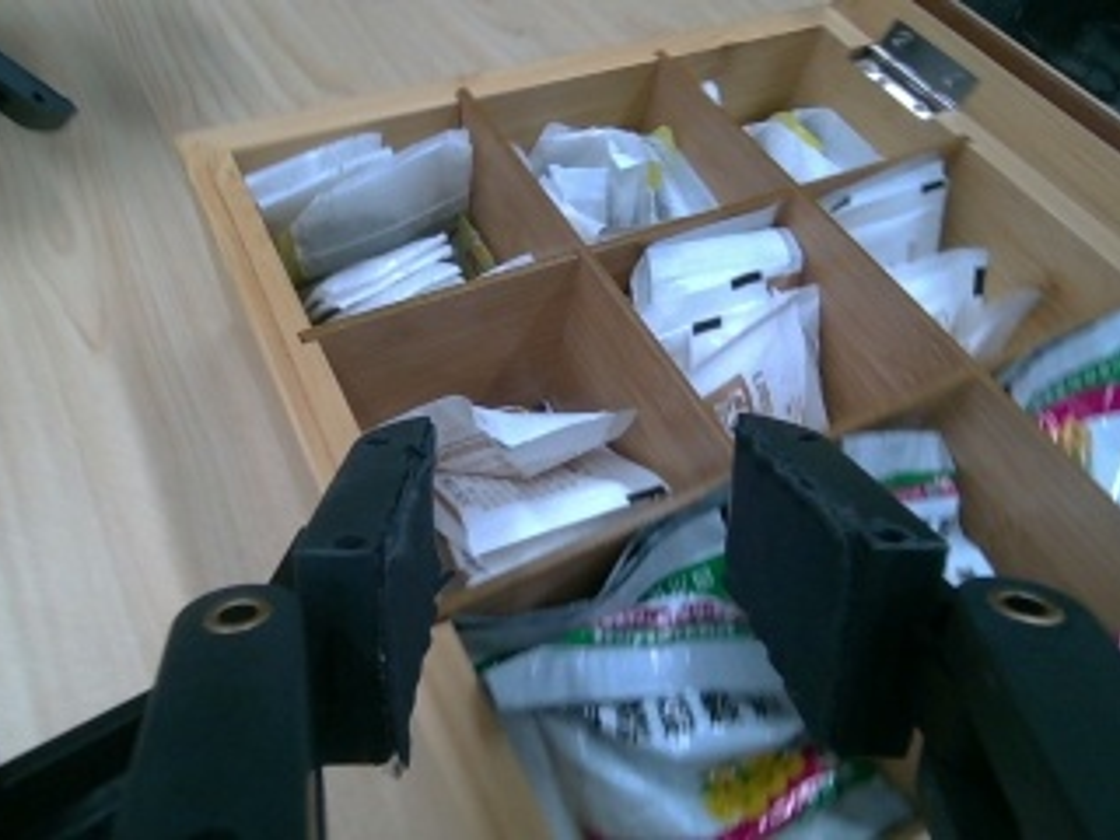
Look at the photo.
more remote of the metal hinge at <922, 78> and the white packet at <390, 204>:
The metal hinge.
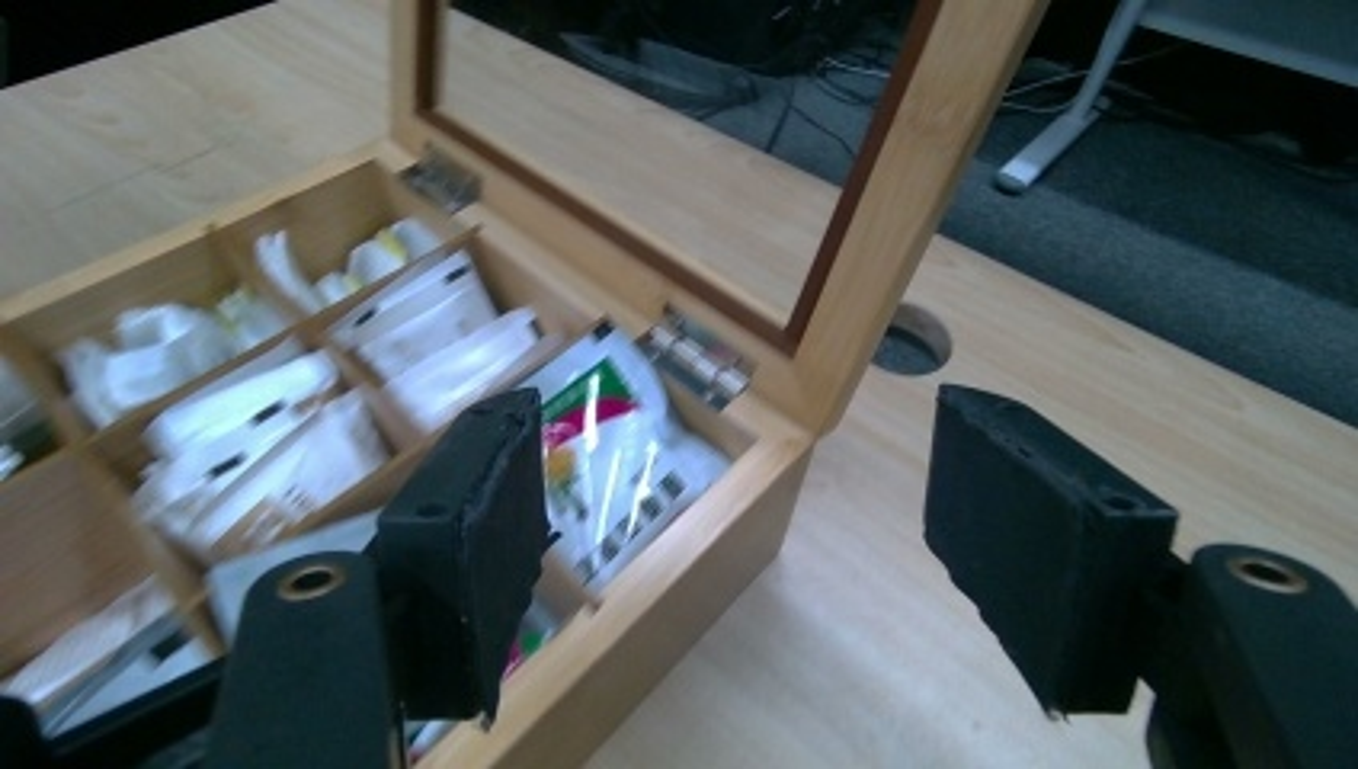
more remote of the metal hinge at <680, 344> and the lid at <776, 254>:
The lid.
